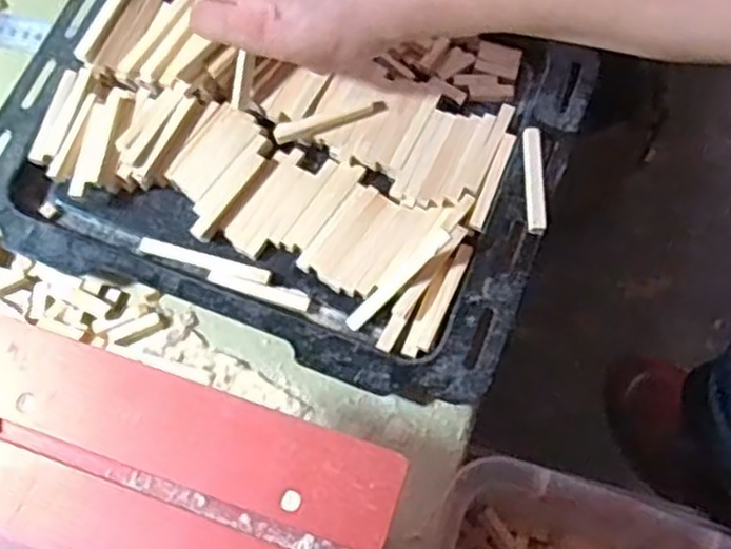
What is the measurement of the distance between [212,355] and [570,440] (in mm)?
758

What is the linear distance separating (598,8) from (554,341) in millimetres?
857

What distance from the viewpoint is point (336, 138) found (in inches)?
19.30

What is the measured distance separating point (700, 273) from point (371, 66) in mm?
822

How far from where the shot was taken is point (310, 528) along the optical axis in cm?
31.9

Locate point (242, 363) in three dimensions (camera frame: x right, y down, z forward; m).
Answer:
(-0.073, 0.053, 0.465)

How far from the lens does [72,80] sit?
0.503 metres

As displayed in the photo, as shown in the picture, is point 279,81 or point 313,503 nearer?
point 313,503

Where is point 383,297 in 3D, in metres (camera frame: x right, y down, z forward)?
(0.011, 0.014, 0.464)

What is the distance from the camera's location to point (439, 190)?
18.90 inches

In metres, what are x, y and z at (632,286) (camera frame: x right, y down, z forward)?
(0.389, 0.016, 1.149)

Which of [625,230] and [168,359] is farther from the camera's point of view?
[625,230]

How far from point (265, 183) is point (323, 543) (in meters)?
0.244

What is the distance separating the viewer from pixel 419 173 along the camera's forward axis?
0.484 meters

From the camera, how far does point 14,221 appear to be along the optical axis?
1.569 ft

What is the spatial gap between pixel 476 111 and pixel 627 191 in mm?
776

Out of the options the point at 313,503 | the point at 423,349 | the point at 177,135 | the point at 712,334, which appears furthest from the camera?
the point at 712,334

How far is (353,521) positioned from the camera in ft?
1.044

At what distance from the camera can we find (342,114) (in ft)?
1.610

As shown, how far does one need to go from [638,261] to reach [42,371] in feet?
3.241

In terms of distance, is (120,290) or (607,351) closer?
(120,290)

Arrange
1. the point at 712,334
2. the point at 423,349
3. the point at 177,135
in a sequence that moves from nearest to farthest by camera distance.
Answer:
the point at 423,349 → the point at 177,135 → the point at 712,334

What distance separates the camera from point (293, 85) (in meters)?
0.497
